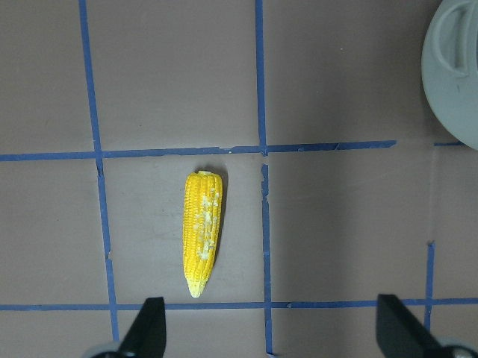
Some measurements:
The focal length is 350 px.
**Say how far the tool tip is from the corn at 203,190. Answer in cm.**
30.4 centimeters

